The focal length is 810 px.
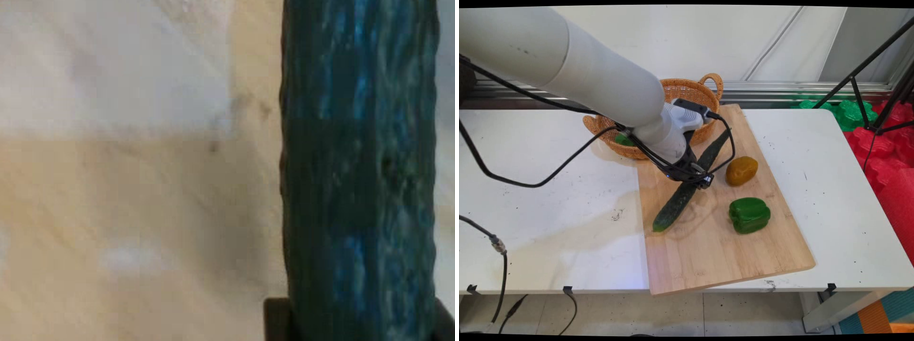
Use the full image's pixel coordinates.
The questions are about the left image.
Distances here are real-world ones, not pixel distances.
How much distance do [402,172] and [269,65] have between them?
0.338ft

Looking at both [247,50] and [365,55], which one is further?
[247,50]

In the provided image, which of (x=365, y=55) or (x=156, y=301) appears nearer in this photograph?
(x=365, y=55)

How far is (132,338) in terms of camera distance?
0.741 ft

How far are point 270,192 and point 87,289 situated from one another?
0.059m

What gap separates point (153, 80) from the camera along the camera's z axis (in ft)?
0.789

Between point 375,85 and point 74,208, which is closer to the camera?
point 375,85

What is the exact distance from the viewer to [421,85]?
5.89 inches

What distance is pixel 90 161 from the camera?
234mm

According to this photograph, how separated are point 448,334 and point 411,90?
1.82 inches

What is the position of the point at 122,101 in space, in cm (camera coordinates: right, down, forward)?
(-3.1, -2.0, 23.9)

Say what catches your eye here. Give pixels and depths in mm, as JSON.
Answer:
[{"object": "cucumber", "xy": [362, 140], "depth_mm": 146}]

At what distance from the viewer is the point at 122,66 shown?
241 mm

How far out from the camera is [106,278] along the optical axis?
22.8 centimetres

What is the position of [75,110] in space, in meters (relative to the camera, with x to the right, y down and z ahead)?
(-0.044, -0.017, 0.237)

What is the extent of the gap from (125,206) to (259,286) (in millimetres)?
45

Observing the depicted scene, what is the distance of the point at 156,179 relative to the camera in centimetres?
23.5

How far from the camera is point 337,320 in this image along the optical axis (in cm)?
14.9
